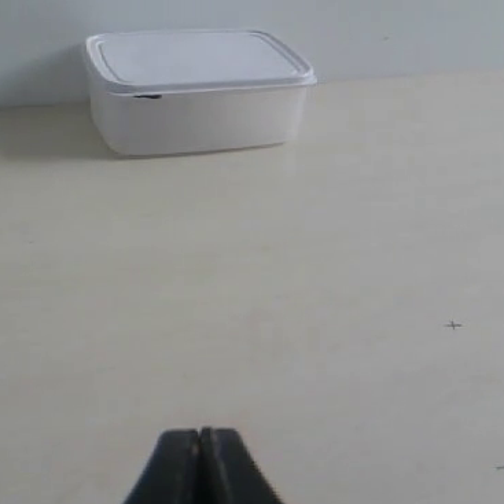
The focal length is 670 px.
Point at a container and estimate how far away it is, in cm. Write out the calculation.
Position in the image: (175, 89)
Opposite edges: (91, 96), (314, 84)
Size in pixels = √((314 - 91)² + (96 - 84)²) = 223 px
Real size ≈ 18.4 cm
Distance = focal length × real size / size in pixels = 670 × 18.4 / 223 = 55.3 cm
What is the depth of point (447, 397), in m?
0.36
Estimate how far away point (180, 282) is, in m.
0.43
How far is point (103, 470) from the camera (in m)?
0.32
